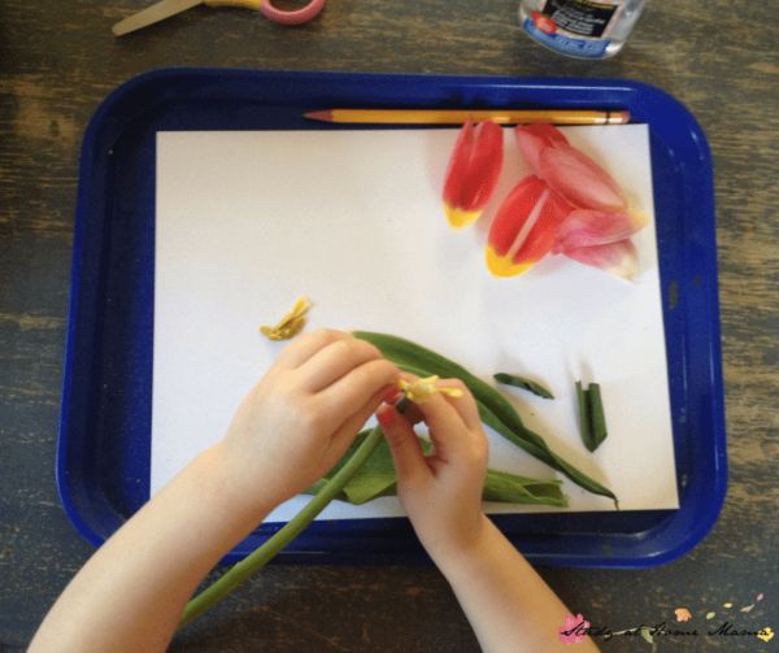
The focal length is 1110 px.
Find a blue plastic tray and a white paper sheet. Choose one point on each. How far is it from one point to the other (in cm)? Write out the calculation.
Blue plastic tray: at (281, 105), depth: about 63.3 cm
White paper sheet: at (396, 288), depth: about 61.7 cm
Offset across the image: about 12.4 cm
Depth offset = 63.3 - 61.7 = 1.6 cm
Distance = sqrt(offset across the image^2 + depth offset^2) = sqrt(12.4^2 + 1.6^2) = 12.5 cm
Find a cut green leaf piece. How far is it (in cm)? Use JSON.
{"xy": [484, 401], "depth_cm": 60.3}
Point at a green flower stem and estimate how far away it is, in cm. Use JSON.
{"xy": [281, 536], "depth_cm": 53.0}
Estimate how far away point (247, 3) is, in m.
0.629
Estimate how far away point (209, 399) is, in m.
0.604
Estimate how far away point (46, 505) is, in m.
0.597
